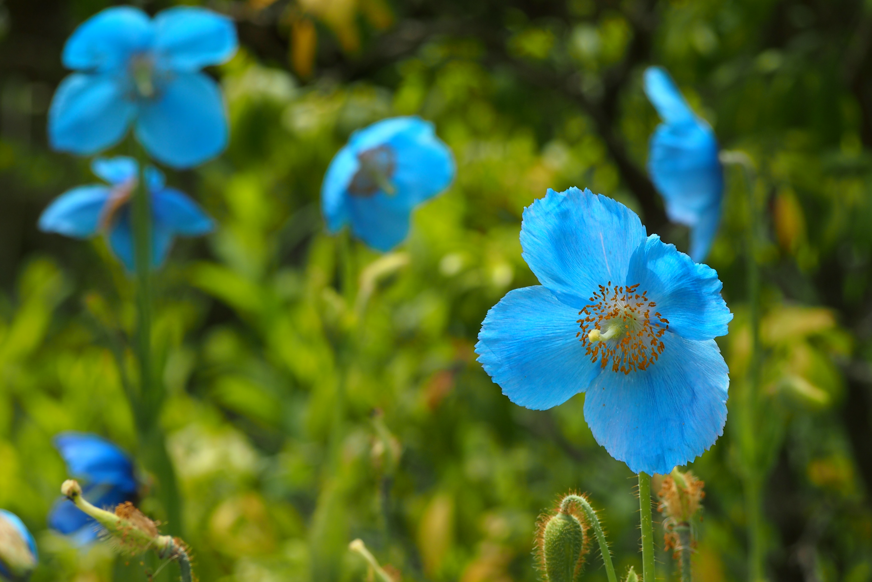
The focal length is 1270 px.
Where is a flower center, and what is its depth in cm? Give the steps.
Pixel: (622, 328)
Edge pixels: (593, 295), (652, 363)
Size in pixels = √((652 − 593)² + (363 − 295)²) = 90 px
True size ≈ 2.7 cm
Distance = focal length × true size / size in pixels = 1270 × 2.7 / 90 = 38.1 cm
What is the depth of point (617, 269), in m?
0.375
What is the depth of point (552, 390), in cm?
38.1
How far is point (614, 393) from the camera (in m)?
0.379
